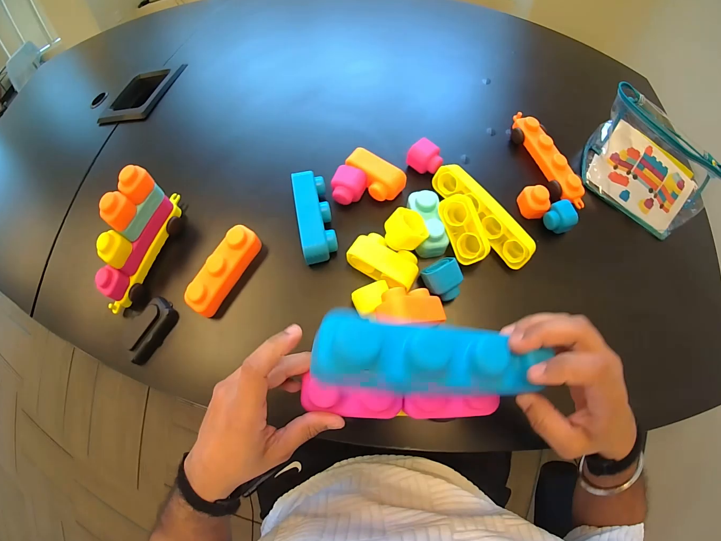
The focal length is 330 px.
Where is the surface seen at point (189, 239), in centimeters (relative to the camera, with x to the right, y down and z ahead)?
(-27.5, -4.9, 47.3)

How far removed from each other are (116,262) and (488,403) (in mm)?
493

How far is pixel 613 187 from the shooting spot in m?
0.459

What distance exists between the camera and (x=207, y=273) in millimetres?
398

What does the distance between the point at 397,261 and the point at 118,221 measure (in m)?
0.384

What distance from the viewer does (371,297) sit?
0.386 metres

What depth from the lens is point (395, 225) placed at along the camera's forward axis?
405 mm

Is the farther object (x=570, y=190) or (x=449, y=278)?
(x=570, y=190)

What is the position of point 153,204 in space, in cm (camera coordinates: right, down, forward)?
(-29.9, -9.4, 39.7)

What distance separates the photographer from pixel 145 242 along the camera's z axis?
41.0 cm

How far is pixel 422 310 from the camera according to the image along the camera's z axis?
0.364 metres

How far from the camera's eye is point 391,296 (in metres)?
0.361

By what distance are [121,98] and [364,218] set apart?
0.768m

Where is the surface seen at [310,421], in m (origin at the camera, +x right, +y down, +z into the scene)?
(-0.042, 0.126, 0.252)

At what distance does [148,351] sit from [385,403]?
0.355 m

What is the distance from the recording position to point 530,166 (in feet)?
1.656

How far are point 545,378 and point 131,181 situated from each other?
1.621ft

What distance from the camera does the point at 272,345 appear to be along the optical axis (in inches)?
8.84

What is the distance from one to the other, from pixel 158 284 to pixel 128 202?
145 mm

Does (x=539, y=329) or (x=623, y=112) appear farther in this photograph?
(x=623, y=112)
